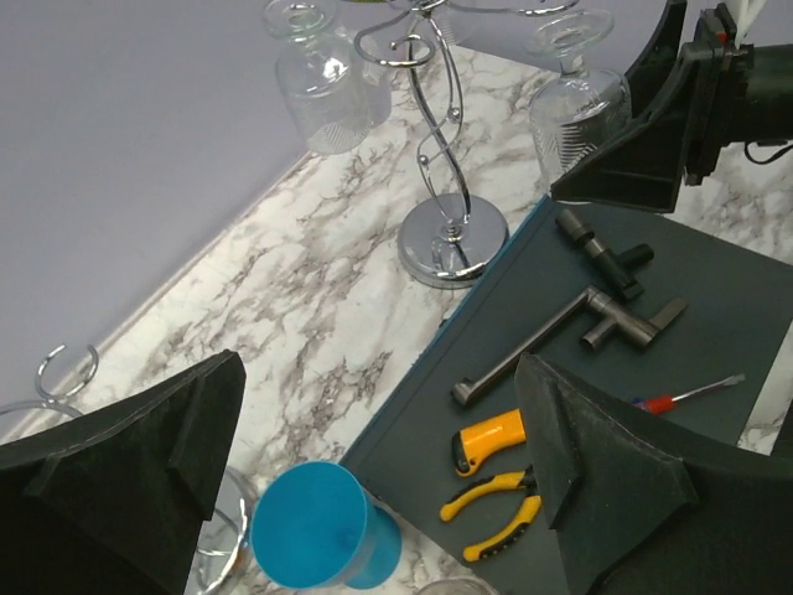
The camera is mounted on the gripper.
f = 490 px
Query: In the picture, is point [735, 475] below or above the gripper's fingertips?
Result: Point [735, 475] appears below the gripper's fingertips in the picture.
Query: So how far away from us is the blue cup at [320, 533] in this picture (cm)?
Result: The camera sees the blue cup at [320, 533] at a depth of 40.1 cm.
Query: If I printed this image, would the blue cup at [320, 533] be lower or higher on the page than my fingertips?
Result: The blue cup at [320, 533] is lower in the image.
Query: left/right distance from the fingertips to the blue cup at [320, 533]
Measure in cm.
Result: The lateral offset of the blue cup at [320, 533] from the gripper fingertips is 6.0 cm left.
